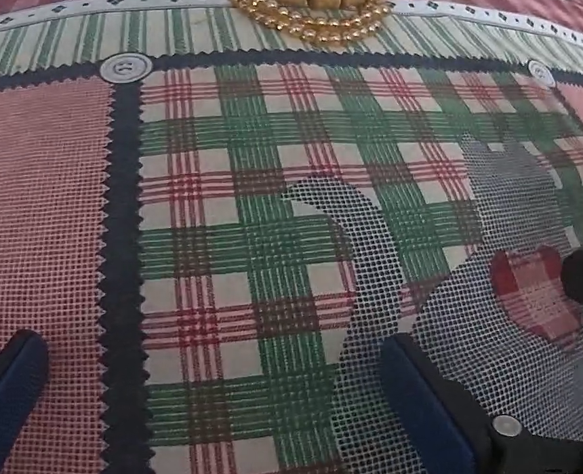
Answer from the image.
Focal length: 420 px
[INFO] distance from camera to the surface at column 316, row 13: 196 millimeters
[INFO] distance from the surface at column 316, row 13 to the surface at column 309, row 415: 186 millimeters
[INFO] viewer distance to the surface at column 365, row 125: 165 millimeters
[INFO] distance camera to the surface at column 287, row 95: 166 millimeters
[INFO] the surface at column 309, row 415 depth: 103 millimeters
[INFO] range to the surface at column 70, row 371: 98 millimeters
